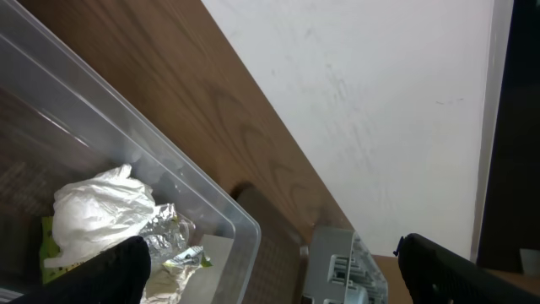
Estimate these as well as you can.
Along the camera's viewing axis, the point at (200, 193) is 28.7 centimeters out.
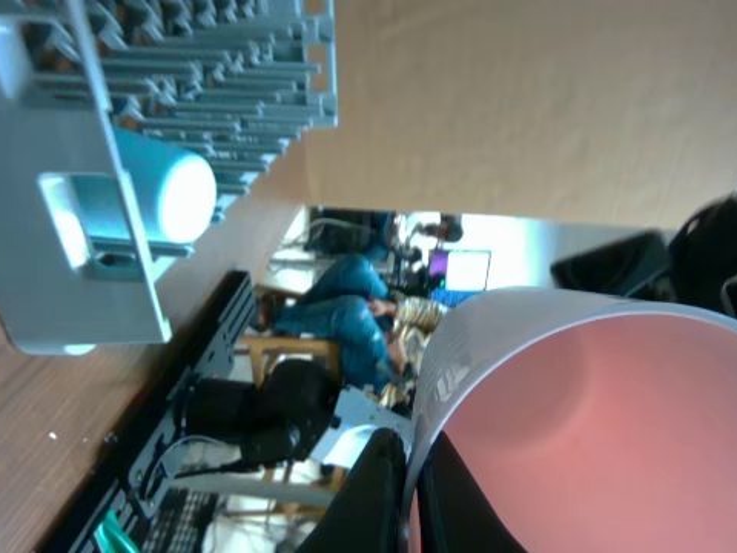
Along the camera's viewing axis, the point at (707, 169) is 81.4 centimeters out.
